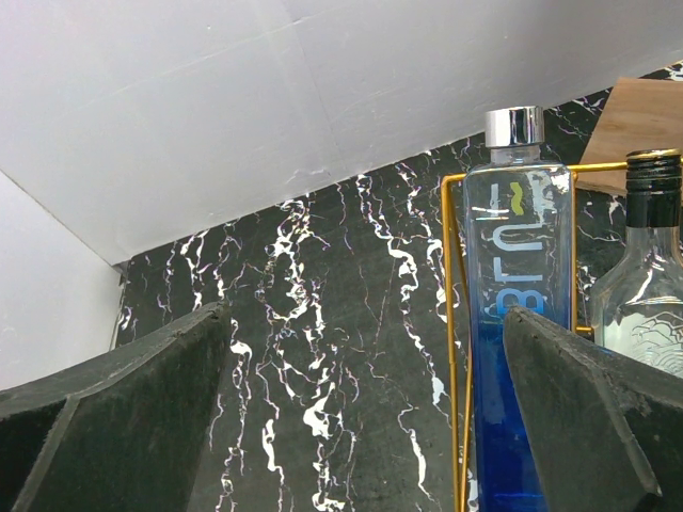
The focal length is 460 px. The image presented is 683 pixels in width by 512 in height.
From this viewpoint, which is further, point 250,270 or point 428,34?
point 250,270

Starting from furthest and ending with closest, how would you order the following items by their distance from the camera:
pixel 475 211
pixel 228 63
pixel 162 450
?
pixel 228 63, pixel 475 211, pixel 162 450

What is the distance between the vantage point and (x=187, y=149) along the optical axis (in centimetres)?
62.7

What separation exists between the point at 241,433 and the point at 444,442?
209 millimetres

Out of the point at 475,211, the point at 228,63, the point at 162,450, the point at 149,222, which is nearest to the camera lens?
the point at 162,450

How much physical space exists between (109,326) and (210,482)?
0.320 metres

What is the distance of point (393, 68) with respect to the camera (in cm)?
58.8

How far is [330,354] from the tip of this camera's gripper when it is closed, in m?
0.371

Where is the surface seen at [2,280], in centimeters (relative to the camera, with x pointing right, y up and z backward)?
(-39.2, -2.8, -55.7)

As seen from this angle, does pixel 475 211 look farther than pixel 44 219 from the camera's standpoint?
No

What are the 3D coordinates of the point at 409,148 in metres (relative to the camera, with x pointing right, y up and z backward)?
(0.100, 0.156, -0.671)

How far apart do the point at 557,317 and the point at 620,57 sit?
0.537 m

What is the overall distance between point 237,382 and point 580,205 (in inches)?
17.64

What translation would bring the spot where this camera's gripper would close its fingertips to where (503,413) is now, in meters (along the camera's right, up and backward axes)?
(0.096, -0.082, -0.138)

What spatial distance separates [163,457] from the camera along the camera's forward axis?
0.346 ft

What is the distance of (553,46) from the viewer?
596 mm

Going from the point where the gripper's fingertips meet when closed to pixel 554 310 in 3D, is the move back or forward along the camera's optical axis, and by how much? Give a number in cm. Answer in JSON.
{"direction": "forward", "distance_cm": 12.4}

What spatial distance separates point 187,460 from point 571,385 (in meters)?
0.095

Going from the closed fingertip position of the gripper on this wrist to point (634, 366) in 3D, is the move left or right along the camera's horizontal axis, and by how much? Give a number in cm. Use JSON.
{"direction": "right", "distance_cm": 5.2}

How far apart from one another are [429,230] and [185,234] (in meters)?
0.379

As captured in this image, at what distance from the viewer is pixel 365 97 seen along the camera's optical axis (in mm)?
610

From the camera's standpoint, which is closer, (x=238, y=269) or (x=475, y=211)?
(x=475, y=211)

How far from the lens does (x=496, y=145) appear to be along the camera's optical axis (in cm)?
26.7

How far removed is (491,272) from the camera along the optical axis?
273 mm

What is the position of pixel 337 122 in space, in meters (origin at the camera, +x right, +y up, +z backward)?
(-0.004, 0.181, -0.628)

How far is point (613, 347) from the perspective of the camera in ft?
0.888

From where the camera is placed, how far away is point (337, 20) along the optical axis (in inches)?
21.29
